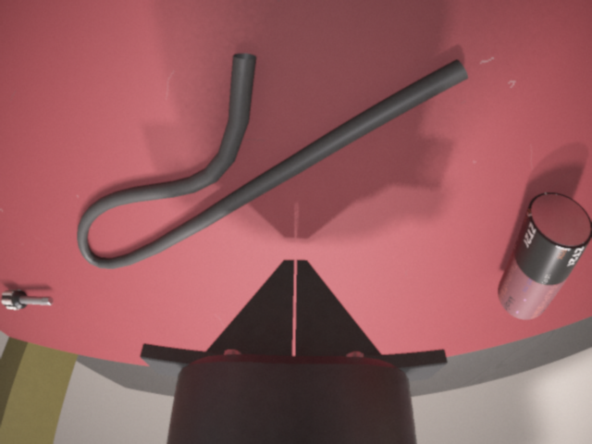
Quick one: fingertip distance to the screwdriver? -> approximately 11 inches
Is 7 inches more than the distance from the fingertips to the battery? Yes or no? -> yes
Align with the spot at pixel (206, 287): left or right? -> left
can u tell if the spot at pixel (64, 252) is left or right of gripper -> left
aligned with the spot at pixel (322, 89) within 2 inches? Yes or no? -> no
